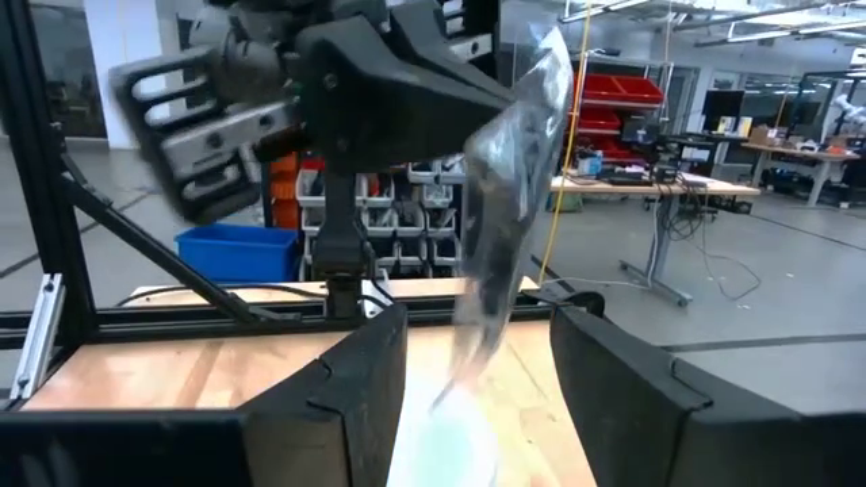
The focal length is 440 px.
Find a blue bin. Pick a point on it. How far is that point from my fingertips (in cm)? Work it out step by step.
Where the fingertips would meet: at (477, 320), depth ~ 10.9 cm
Blue bin: at (236, 254), depth ~ 213.7 cm
Ahead = object depth - fingertip depth = 213.7 - 10.9 = 202.8 cm
Right of the fingertips ~ -98.6 cm
Down from the fingertips ~ 2.6 cm
Distance = sqrt(ahead**2 + right**2 + down**2) = sqrt(202.8**2 + (-98.6)**2 + 2.6**2) = 225.5 cm
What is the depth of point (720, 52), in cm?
497.2
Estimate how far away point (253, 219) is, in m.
2.818
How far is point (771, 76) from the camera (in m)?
5.007
